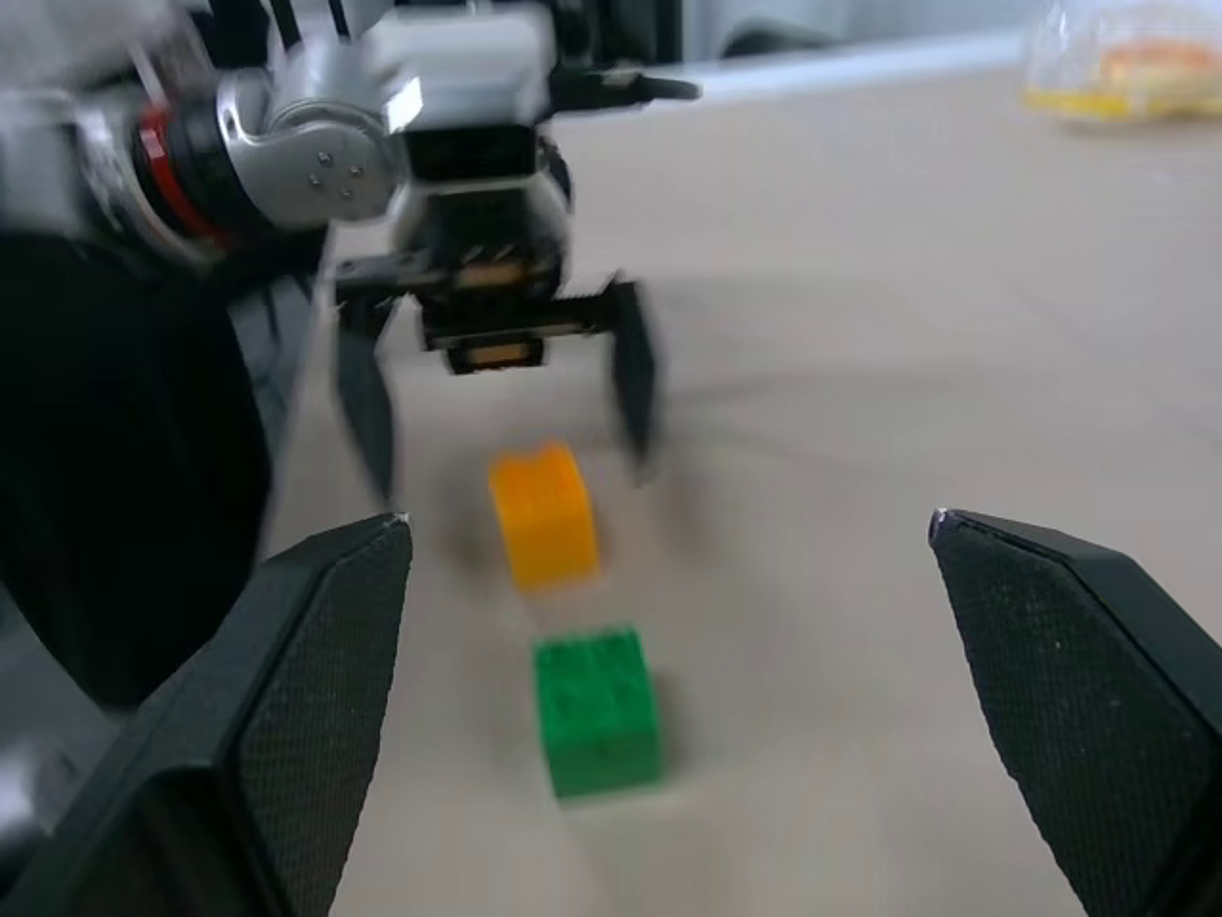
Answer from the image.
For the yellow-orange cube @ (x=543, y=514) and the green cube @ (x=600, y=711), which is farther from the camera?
The yellow-orange cube

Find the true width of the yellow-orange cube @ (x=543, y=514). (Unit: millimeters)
30mm

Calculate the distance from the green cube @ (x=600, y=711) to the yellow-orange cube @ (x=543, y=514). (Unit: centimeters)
7.8cm

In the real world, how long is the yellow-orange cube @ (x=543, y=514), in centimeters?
4.8cm

